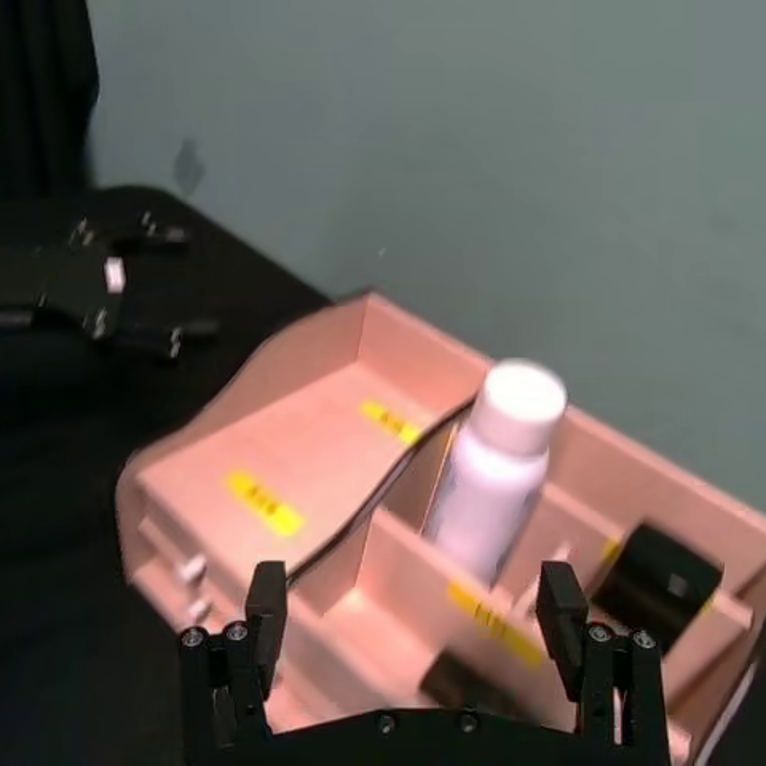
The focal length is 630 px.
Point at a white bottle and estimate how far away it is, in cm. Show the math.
Pixel: (495, 463)
Endpoints: (452, 445), (539, 488)
Apparent span = sqrt((539 - 452)**2 + (488 - 445)**2) = 97 px
Actual span ~ 4.1 cm
Distance = focal length * actual span / apparent span = 630 * 4.1 / 97 = 26.6 cm
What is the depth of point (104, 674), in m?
0.319
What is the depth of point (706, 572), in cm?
25.1
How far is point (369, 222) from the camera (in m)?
0.616
